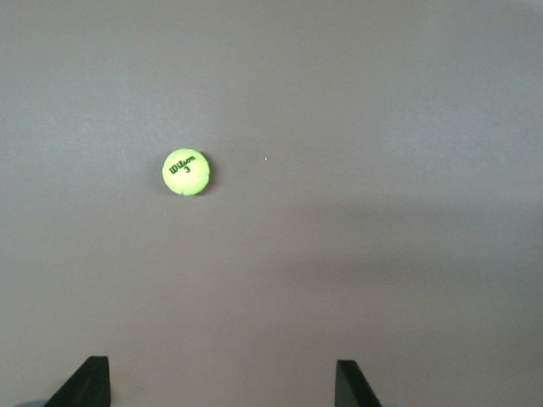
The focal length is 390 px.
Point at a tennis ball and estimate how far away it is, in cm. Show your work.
Pixel: (186, 169)
Edge pixels: (186, 149), (186, 195)
Size in the image = 195 - 149 = 46 px
Physical size ~ 6.6 cm
Distance from the camera = focal length * physical size / size in the image = 390 * 6.6 / 46 = 56.0 cm
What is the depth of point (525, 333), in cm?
65.5
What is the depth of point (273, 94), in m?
0.589
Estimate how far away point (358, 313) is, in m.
0.648
